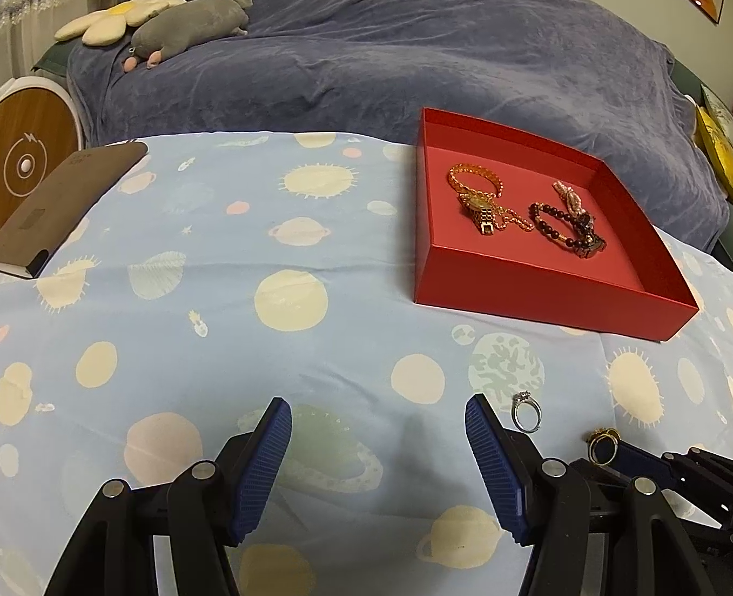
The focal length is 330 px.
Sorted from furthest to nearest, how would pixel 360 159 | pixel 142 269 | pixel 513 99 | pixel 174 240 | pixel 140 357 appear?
pixel 513 99 → pixel 360 159 → pixel 174 240 → pixel 142 269 → pixel 140 357

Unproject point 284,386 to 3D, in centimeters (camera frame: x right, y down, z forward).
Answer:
(-4.3, 4.5, 16.6)

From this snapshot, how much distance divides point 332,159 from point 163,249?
183 mm

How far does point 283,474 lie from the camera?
5.40 inches

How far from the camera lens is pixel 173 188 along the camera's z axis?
0.267m

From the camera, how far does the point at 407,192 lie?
0.948 feet

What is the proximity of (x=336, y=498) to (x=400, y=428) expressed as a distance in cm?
4.8

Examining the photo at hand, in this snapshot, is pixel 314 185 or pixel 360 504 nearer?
pixel 360 504

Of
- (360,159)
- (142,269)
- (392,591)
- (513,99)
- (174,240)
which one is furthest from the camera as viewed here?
(513,99)

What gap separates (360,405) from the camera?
0.536 feet

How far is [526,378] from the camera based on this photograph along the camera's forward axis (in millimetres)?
181

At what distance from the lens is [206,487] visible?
65 mm

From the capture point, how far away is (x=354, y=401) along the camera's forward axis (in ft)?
0.540

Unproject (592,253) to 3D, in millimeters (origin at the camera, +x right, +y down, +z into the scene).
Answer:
(213, -46, 263)

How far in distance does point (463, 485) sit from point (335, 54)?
2.977ft

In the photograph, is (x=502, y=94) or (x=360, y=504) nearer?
(x=360, y=504)

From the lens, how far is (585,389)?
0.588ft

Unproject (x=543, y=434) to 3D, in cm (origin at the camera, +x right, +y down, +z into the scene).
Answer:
(10.0, 7.6, 16.0)

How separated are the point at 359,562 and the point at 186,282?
192mm

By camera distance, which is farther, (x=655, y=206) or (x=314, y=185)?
(x=655, y=206)

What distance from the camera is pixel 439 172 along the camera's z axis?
1.045 ft

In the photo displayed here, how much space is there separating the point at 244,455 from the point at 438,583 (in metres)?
0.112
